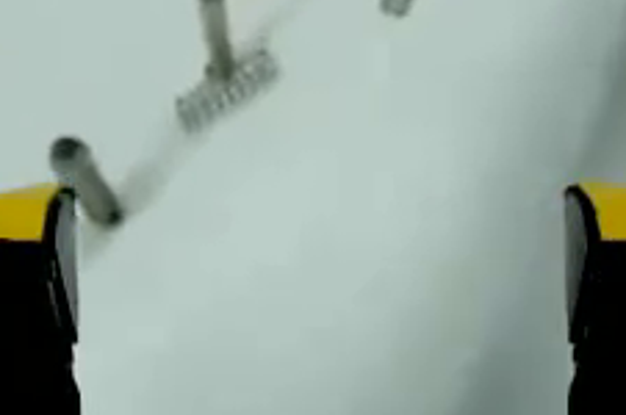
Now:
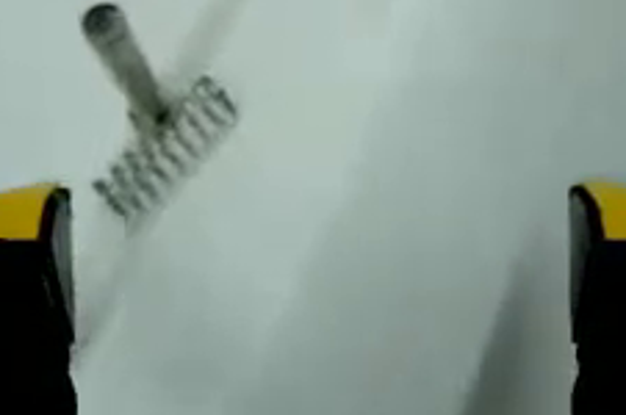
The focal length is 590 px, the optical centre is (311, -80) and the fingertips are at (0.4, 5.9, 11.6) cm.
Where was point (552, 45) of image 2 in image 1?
[502, 74]
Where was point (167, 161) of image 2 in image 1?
[226, 97]
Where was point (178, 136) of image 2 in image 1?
[236, 84]
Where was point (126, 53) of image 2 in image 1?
[218, 18]
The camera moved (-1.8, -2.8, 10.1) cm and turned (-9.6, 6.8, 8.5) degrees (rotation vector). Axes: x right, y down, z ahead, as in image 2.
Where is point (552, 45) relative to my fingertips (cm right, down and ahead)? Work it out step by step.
Match in image 1: (502, 74)
Lens distortion: noticeable, but triangulation still works here
Corrected for the turn = (502, 74) rotated by (9.6, -6.8, -8.5) degrees = (436, -54)
Disparity in x = 436 − 552 = -116 px
Pixels from centre = 436 − 311 = 125 px
Depth = (focal length × move right − pixels from centre × move ahead) ÷ disparity = (590 × (-1.8) − 125 × 10.1) ÷ (-116) = (-1062 − 1262.5) ÷ (-116) = -2324.5 ÷ (-116) = 20.0 cm
Right of the camera ≈ 8.8 cm
Down from the camera ≈ 4.6 cm
From the fingertips = (right, down, depth) − fingertips = (8.8, 4.6, 20.0) − (0.4, 5.9, 11.6) = (8.4, -1.3, 8.4) cm
Between the fingers? no
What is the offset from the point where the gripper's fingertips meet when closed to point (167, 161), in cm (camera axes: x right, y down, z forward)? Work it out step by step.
Match in image 1: (226, 97)
Lens distortion: noticeable, but triangulation still works here
Corrected for the turn = (226, 97) rotated by (9.6, -6.8, -8.5) degrees = (177, 12)
Disparity in y = 12 − 161 = -149 px
Pixels from centre = 12 − (-80) = 92 px
Depth = (focal length × move down − pixels from centre × move ahead) ÷ disparity = (590 × (-2.8) − 92 × 10.1) ÷ (-149) = (-1652 − 929.2) ÷ (-149) = -2581.2 ÷ (-149) = 17.3 cm
Right of the camera ≈ -4.6 cm
Down from the camera ≈ 7.7 cm
From the fingertips = (right, down, depth) − fingertips = (-4.6, 7.7, 17.3) − (0.4, 5.9, 11.6) = (-5.0, 1.8, 5.7) cm
Between the fingers? no
